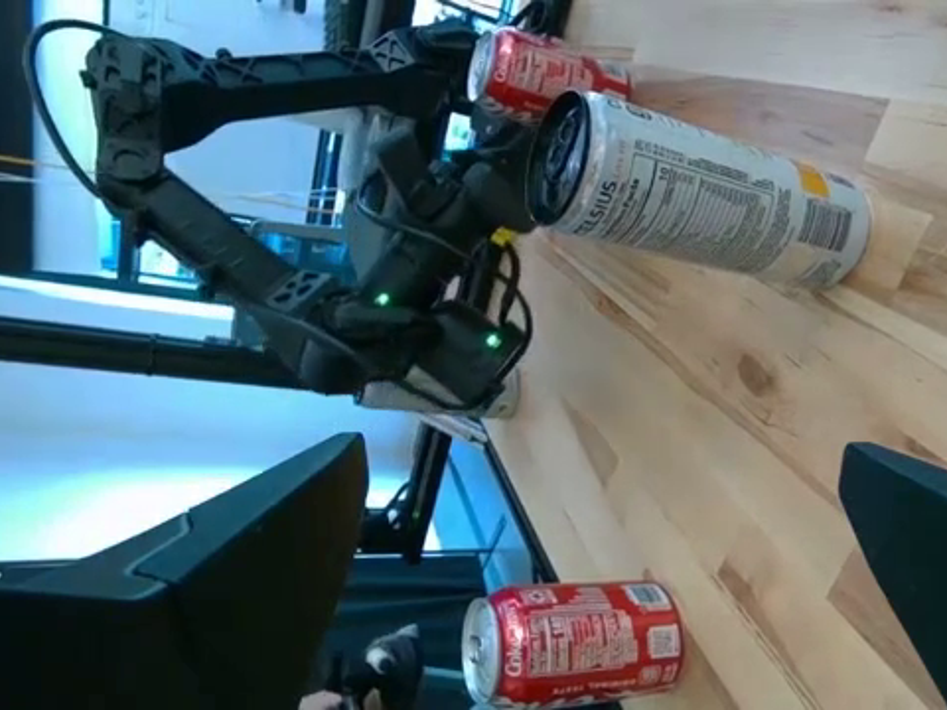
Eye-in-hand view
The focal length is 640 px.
Which side should I shove the pale can at x=646, y=184 from, left or right, so it slides out of the frame across the closer side edge?
left
Scanning the photo from top to bottom, do you reach the pale can at x=646, y=184 before the red can at x=571, y=643?
yes
If you read the image row by row starting at the top edge, which of the red can at x=571, y=643 or the pale can at x=646, y=184 comes up first?
the pale can
